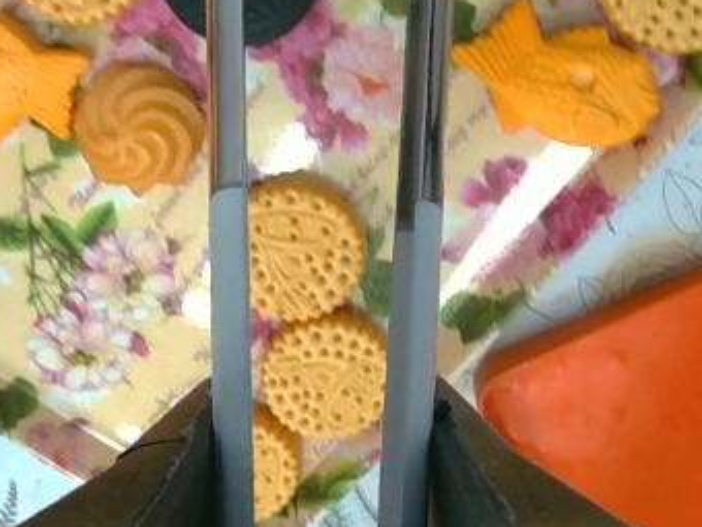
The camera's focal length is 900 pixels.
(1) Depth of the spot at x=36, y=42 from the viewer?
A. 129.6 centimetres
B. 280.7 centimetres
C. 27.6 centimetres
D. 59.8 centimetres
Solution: C. 27.6 centimetres
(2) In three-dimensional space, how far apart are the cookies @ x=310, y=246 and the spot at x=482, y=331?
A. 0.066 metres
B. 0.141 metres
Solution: A. 0.066 metres
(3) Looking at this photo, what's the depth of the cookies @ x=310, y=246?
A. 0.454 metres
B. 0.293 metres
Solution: B. 0.293 metres
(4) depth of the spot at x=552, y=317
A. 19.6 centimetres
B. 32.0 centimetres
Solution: B. 32.0 centimetres
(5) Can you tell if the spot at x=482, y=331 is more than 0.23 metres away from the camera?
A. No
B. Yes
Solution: B. Yes
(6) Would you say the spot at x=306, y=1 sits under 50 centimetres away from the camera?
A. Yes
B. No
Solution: A. Yes
